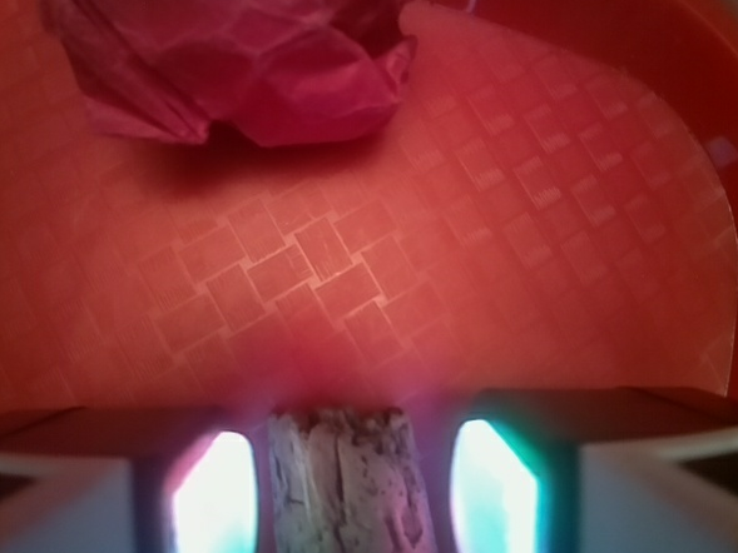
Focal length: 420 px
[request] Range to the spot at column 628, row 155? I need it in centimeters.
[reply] 8.3 centimeters
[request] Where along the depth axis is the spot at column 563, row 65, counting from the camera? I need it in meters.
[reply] 0.083 meters
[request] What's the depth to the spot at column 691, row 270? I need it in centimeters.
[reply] 8.2 centimeters
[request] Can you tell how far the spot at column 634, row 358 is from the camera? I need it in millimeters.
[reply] 78 millimeters
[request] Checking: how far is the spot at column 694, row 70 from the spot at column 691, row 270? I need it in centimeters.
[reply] 4.1 centimeters
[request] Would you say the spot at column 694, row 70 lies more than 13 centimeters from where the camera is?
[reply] no
